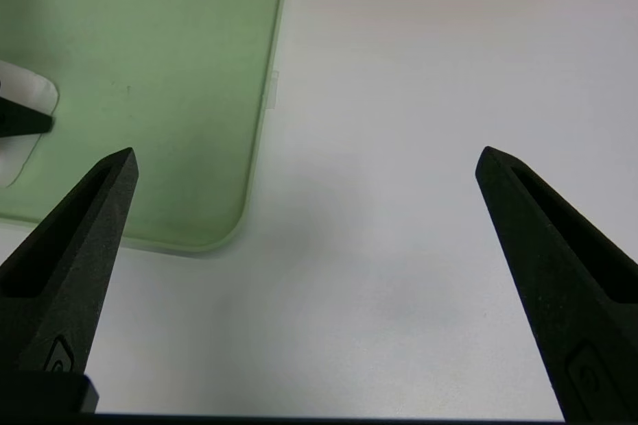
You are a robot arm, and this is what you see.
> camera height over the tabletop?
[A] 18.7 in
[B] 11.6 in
[B] 11.6 in
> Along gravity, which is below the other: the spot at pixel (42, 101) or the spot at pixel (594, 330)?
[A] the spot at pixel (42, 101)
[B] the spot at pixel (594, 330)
[A] the spot at pixel (42, 101)
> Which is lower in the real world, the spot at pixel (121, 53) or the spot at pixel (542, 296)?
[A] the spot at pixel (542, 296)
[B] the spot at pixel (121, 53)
[B] the spot at pixel (121, 53)
